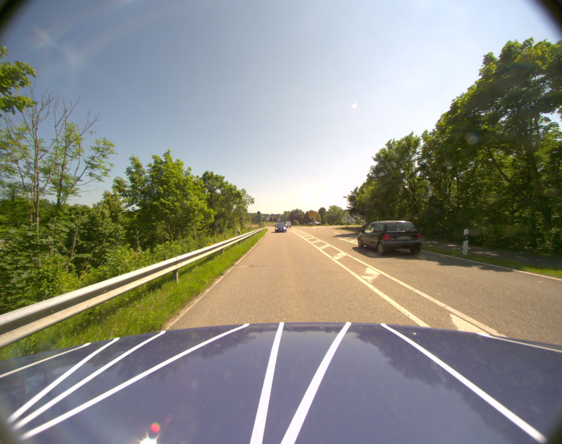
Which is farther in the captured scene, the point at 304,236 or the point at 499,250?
the point at 304,236

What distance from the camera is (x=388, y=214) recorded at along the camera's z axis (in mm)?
28071

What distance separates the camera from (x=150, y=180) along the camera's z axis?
1857 cm

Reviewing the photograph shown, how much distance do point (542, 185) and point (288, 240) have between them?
14.9 metres

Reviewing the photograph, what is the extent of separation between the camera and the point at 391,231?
806cm

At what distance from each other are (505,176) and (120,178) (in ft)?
93.1

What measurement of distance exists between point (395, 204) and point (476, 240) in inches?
605

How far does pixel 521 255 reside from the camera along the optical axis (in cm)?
969

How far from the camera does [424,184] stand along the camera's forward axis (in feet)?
72.6

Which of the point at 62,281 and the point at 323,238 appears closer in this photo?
the point at 62,281

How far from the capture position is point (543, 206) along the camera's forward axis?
33.8 ft

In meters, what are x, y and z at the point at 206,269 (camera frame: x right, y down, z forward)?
(-2.31, 1.37, 6.00)

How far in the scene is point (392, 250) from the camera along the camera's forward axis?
735 cm

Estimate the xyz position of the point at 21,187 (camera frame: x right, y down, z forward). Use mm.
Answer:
(-10366, -1469, 7851)

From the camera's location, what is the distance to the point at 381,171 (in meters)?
21.3

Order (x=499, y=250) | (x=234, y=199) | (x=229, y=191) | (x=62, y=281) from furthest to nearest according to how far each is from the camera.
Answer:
(x=234, y=199) > (x=229, y=191) > (x=499, y=250) > (x=62, y=281)

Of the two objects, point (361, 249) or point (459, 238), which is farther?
point (459, 238)

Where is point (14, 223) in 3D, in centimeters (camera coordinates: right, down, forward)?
(-1096, -3, 809)

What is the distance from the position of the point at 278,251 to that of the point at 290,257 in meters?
1.86

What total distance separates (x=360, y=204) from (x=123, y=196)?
37950 mm

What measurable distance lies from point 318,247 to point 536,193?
11581 millimetres

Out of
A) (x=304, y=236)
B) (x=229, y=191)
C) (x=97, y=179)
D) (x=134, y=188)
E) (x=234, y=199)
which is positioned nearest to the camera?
(x=97, y=179)

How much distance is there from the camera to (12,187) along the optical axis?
336 inches
